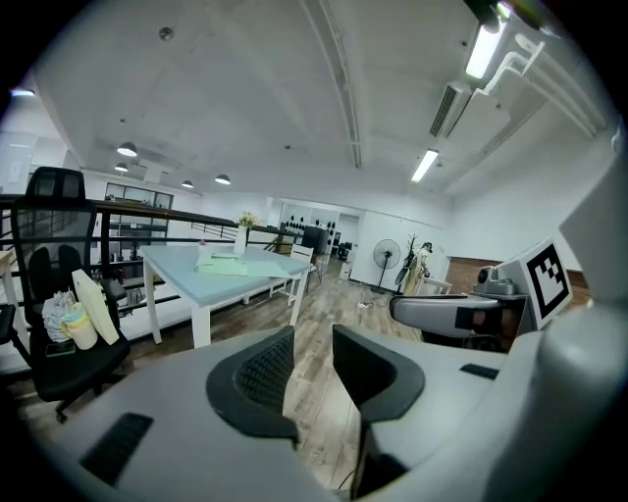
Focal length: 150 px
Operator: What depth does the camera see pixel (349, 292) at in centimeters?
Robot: It's roughly 321 cm from the lens.
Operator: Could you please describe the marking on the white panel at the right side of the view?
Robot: A black-and-white square marker pattern
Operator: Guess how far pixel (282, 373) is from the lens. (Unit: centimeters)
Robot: Roughly 8 cm from the viewpoint.
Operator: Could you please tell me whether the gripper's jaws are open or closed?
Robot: The gripper's jaws are open, with a gap between them.
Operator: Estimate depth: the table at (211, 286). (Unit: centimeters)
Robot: 50 cm or so.
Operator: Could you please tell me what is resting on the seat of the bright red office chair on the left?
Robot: The office chair on the left is actually black, and its seat holds a few light-coloured items, including a whitish bundle and a pale yellow and white object.
